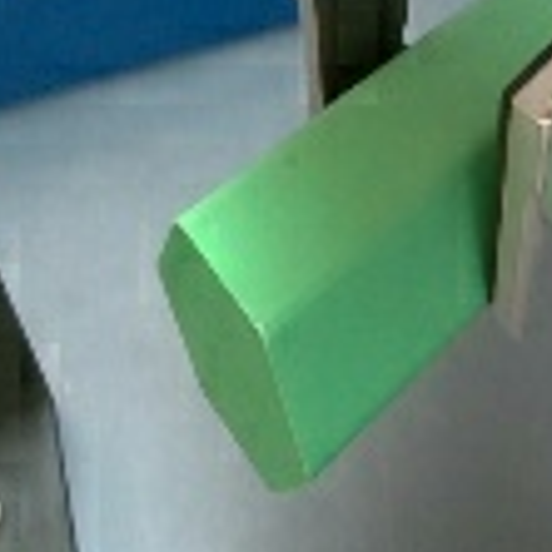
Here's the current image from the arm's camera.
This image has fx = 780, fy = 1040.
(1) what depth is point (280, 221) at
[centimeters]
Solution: around 11.8 cm
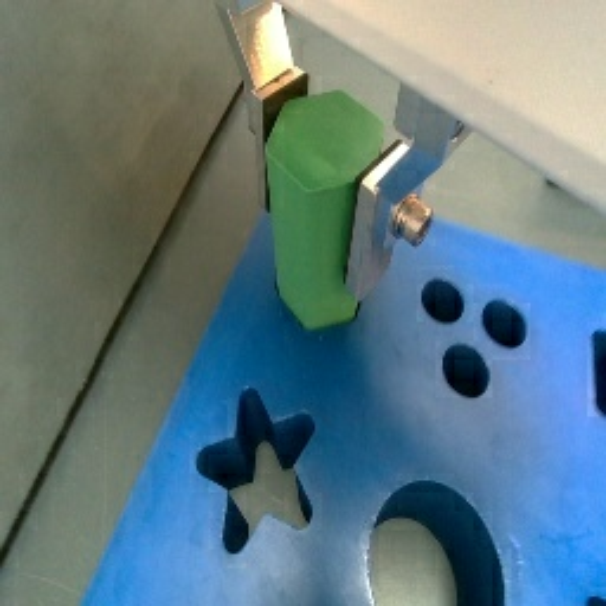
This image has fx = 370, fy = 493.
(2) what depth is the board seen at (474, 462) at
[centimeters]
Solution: around 13.6 cm
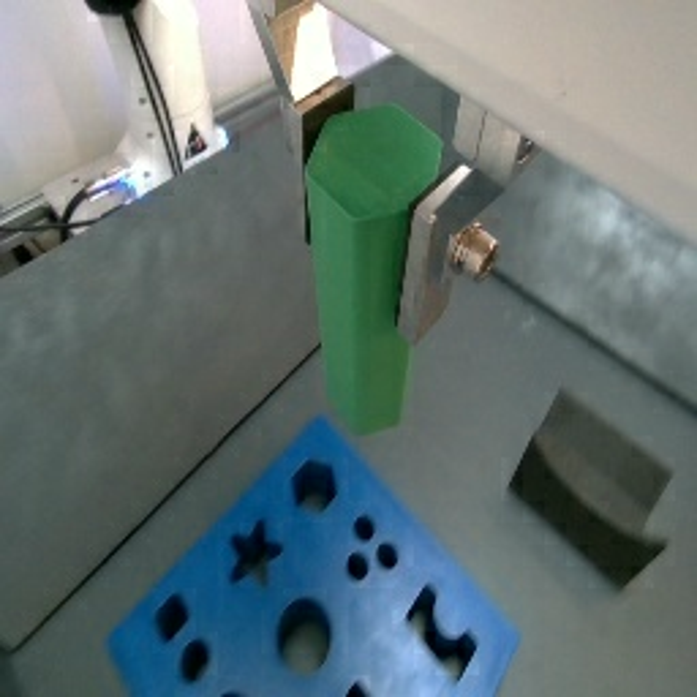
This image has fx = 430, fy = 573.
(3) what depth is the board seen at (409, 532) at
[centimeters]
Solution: around 37.4 cm
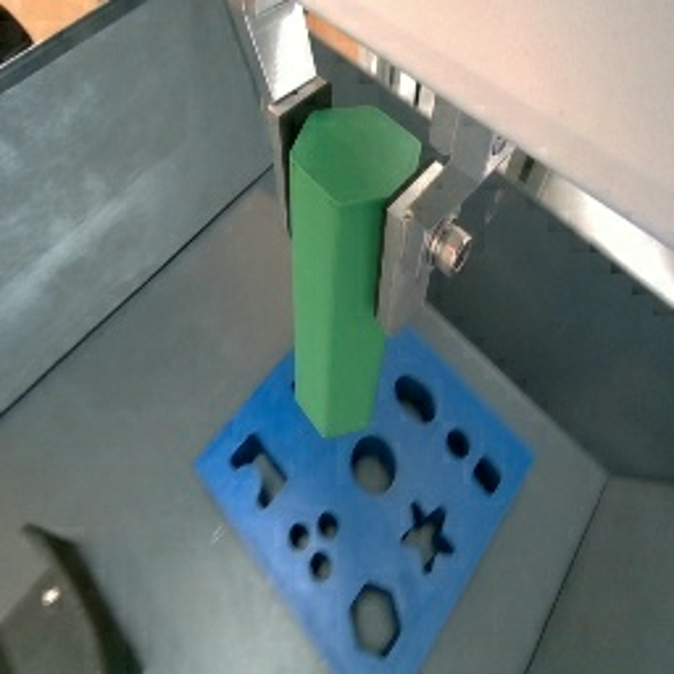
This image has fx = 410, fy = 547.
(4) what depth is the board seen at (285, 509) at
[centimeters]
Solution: around 36.9 cm
